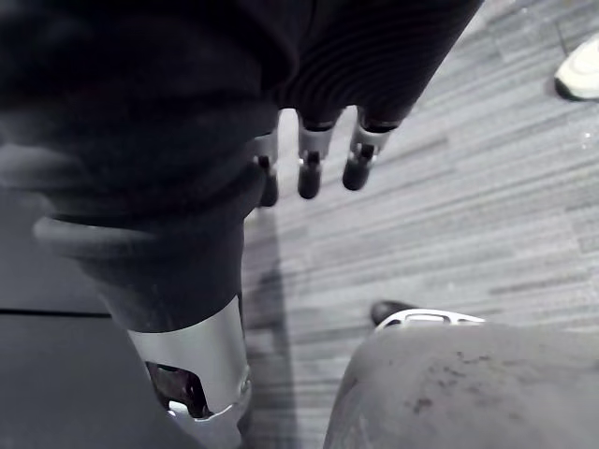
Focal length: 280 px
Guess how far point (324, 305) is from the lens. 61.7 centimeters
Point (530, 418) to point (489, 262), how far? 45.1 centimeters
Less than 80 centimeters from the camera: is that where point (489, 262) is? yes
